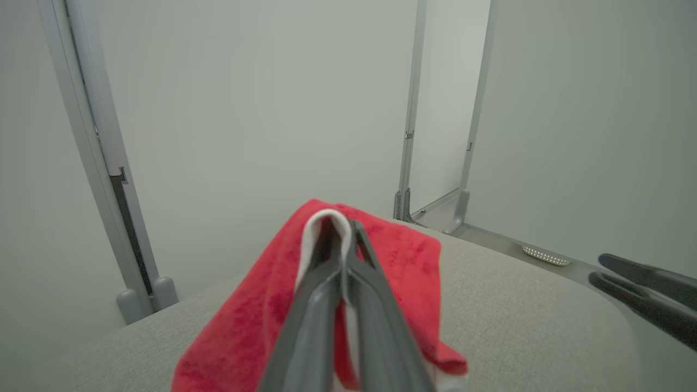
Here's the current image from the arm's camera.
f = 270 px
Q: Quick one: the spot at <77, 34> nearer the lens than the spot at <91, 188>?
Options: Yes | No
A: Yes
Q: Which is more close to camera, the spot at <546, 155> or the spot at <379, 51>?
Options: the spot at <379, 51> | the spot at <546, 155>
A: the spot at <379, 51>
Q: please estimate depth for the spot at <574, 78>
Options: 10.6 inches | 20.0 inches | 37.8 inches | 5.6 inches
A: 37.8 inches
Q: Camera-to-spot at <393, 54> range?
Options: 58.3 inches | 24.4 inches | 37.7 inches
A: 37.7 inches
Q: need distance the spot at <393, 54> to the spot at <77, 34>
Options: 103.8 inches | 59.4 inches | 33.9 inches | 19.4 inches
A: 33.9 inches
Q: What's the range from the camera to the spot at <372, 87>?
Options: 36.8 inches | 77.9 inches
A: 36.8 inches
